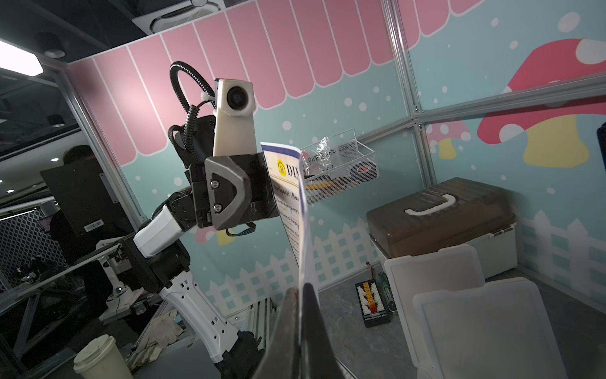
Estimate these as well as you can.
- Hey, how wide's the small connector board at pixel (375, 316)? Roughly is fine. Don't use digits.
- Sixty-six millimetres.
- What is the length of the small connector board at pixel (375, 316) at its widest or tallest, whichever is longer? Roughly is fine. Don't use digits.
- One hundred thirty millimetres.
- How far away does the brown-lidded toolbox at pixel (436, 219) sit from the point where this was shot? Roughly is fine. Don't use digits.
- Five hundred thirty-five millimetres.
